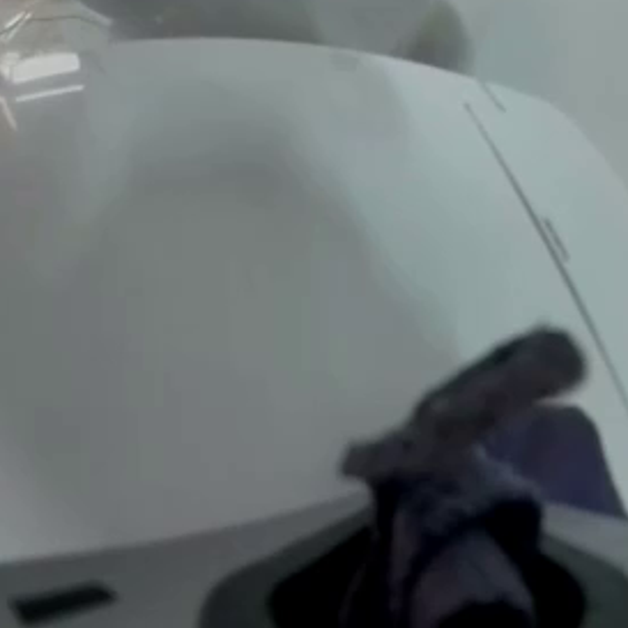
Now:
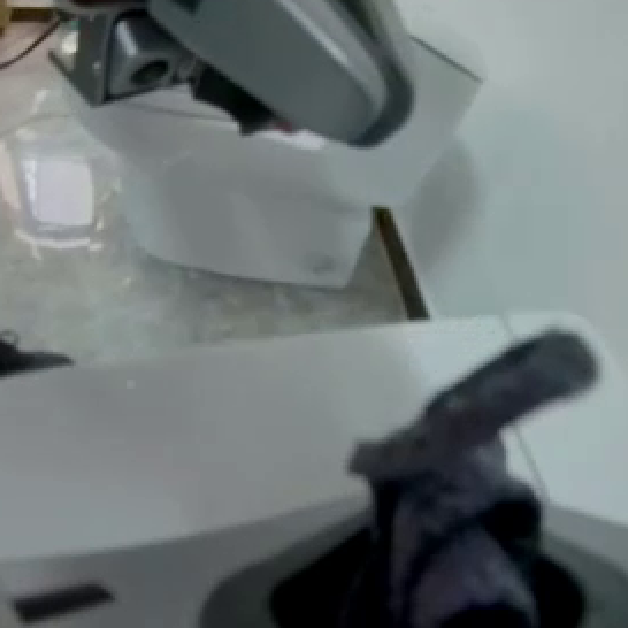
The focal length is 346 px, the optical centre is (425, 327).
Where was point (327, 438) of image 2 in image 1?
[311, 95]
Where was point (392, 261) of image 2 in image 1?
hidden
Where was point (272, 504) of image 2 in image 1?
[255, 124]
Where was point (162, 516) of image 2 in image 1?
[153, 122]
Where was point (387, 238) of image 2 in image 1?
hidden
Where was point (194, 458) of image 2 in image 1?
[190, 91]
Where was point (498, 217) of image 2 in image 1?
[488, 65]
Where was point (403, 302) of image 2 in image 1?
hidden
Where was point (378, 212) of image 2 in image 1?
hidden
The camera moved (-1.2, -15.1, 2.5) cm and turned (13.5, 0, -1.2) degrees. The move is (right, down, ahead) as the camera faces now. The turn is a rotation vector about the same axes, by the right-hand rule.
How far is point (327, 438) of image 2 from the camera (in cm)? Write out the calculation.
In image 1: (311, 95)
Lens distortion: too large to triangulate
Depth ≈ 17.7 cm
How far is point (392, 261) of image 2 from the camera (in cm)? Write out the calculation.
In image 1: hidden, so can't triangulate
Depth ≈ 106.1 cm
